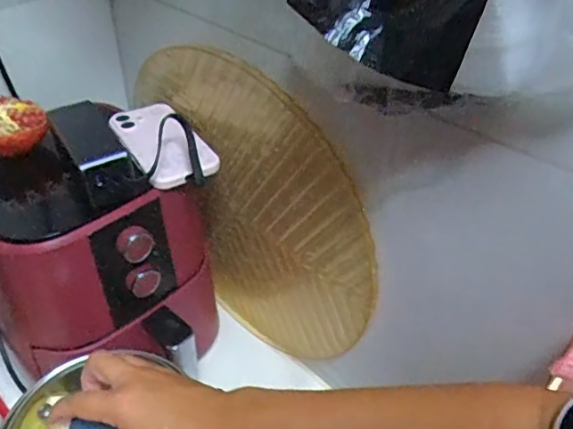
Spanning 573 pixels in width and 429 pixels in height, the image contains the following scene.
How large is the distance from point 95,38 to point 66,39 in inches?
1.55

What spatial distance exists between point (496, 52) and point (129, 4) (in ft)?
1.630

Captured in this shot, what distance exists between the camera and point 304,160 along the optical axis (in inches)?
20.92

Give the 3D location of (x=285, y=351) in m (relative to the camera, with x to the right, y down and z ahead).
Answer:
(-0.001, 0.185, 0.745)

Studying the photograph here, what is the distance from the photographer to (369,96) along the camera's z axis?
1.245 ft

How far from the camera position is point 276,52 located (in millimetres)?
510

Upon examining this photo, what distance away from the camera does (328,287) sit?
1.985ft

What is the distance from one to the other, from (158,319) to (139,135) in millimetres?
205

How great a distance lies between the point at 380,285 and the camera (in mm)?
554

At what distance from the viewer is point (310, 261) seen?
60.8cm

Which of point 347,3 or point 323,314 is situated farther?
point 323,314

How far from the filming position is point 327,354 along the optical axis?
667mm

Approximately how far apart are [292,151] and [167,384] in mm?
248

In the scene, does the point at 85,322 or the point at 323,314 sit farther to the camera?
the point at 323,314

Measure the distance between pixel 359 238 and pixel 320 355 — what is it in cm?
21.0

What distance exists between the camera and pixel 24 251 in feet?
1.624

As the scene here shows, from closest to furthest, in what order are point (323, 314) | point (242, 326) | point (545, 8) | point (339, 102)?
point (545, 8)
point (339, 102)
point (323, 314)
point (242, 326)

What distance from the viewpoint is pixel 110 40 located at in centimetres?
70.9

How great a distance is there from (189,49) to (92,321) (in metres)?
0.305

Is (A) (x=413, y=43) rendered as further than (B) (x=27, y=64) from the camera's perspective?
No

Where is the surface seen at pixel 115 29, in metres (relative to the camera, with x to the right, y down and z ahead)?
(-0.223, -0.241, 0.704)

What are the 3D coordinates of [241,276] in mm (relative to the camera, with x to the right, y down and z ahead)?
(-60, 83, 738)

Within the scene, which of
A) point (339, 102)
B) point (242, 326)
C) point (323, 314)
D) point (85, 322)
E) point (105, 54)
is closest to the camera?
point (339, 102)
